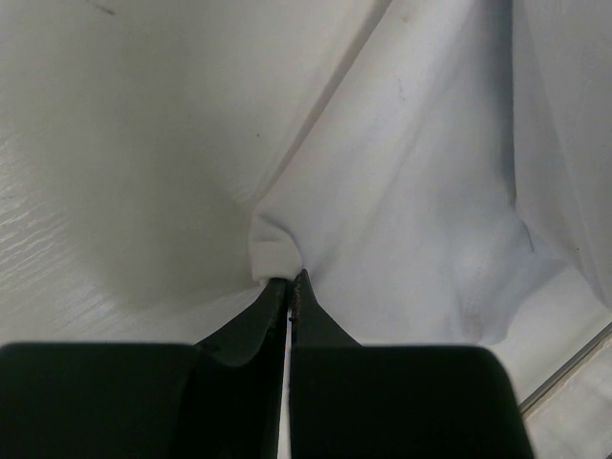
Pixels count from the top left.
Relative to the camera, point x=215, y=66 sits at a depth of 10.9 cm.
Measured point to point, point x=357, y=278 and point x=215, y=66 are 10.4 cm apart.
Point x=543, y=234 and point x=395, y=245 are 7.8 cm apart.
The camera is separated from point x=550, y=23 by 12.2 cm.
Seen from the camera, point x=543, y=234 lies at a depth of 18.3 cm.
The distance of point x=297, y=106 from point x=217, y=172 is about 3.5 cm.
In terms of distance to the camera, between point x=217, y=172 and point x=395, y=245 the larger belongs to point x=395, y=245.
